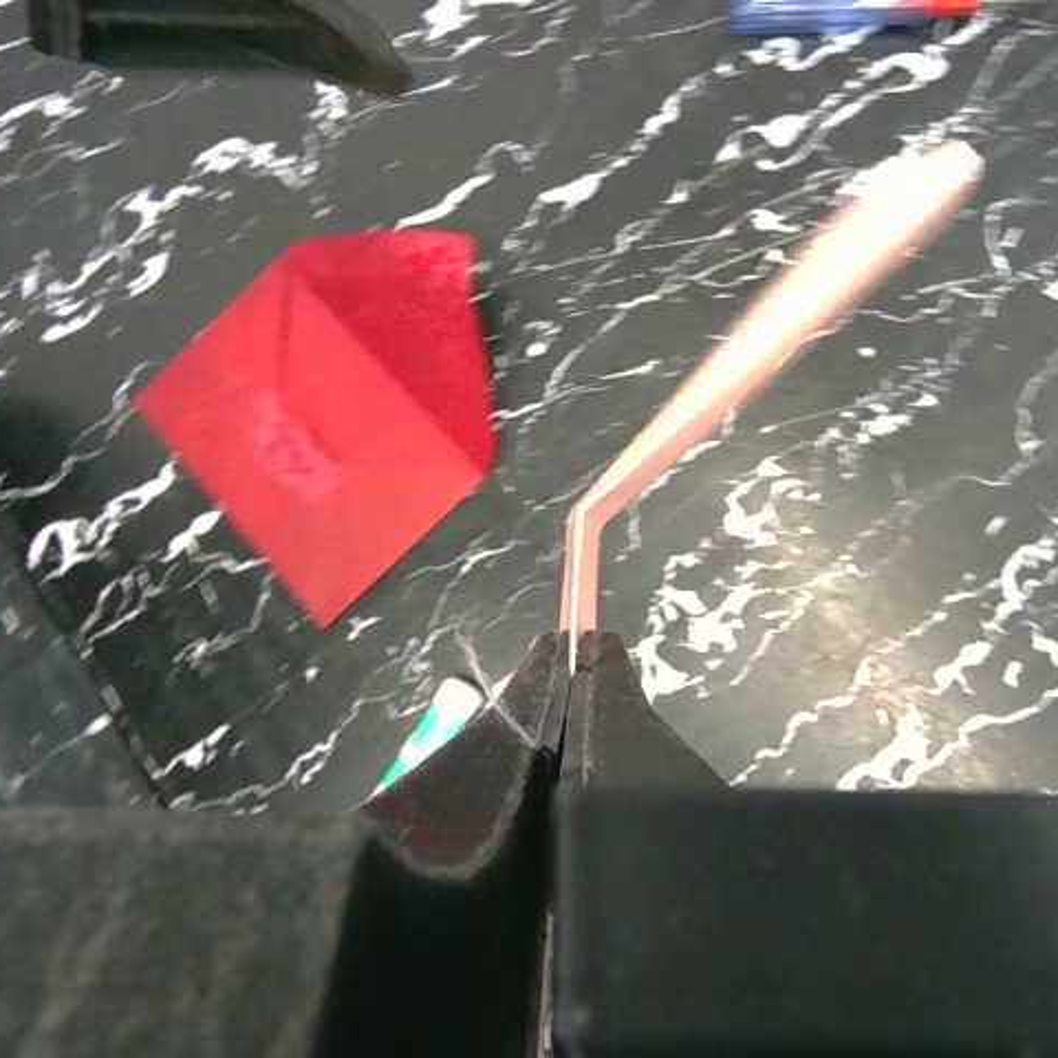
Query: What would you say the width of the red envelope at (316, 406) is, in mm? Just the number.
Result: 173
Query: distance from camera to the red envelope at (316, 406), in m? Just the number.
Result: 0.490
